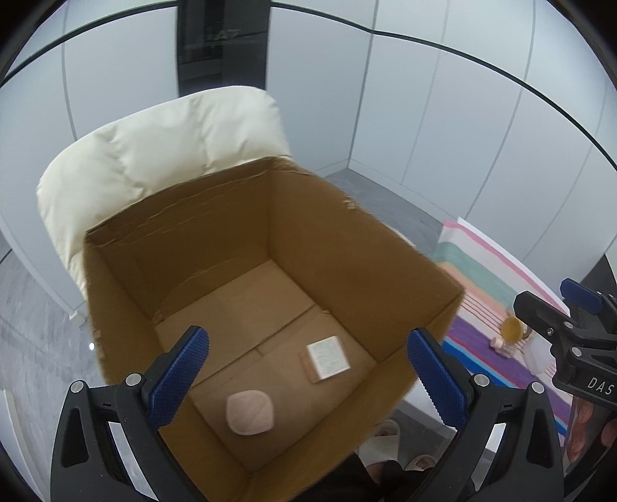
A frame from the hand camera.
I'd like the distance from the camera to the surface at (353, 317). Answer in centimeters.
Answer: 34.4 centimeters.
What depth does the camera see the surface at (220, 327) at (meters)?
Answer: Roughly 0.354 meters from the viewpoint.
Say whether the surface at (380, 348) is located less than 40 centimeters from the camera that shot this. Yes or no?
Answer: yes
